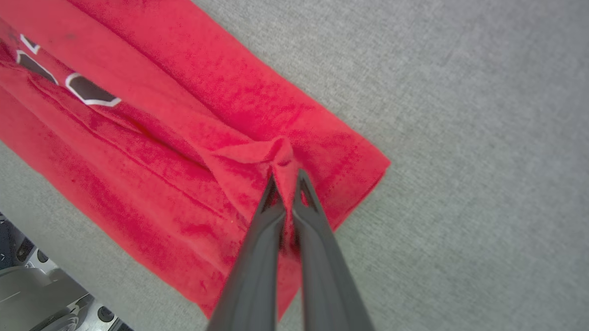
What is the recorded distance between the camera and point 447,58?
131 mm

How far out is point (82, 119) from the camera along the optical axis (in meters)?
0.136

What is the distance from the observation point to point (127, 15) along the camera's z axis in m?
0.135

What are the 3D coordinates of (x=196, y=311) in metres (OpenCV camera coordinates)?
(-0.060, 0.090, 0.146)

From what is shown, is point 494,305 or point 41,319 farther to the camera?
point 41,319

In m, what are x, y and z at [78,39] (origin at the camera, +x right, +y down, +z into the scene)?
(-0.126, -0.073, 0.129)

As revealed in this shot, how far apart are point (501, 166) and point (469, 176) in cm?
1.9

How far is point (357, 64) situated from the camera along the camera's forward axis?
13.1cm

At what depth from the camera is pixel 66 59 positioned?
12.9 centimetres

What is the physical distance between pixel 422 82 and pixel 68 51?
0.201 meters

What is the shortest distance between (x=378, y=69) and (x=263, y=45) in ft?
0.211

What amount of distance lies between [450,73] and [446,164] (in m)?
0.049

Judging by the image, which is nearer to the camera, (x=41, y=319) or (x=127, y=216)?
(x=127, y=216)

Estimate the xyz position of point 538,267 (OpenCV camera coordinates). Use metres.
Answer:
(0.135, 0.057, 0.132)

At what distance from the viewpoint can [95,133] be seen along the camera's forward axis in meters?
0.135

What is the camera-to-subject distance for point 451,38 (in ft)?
0.431

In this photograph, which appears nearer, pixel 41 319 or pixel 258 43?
pixel 258 43

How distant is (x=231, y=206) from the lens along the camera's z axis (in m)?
0.133

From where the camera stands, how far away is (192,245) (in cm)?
13.3

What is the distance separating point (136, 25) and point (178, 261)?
0.469 feet
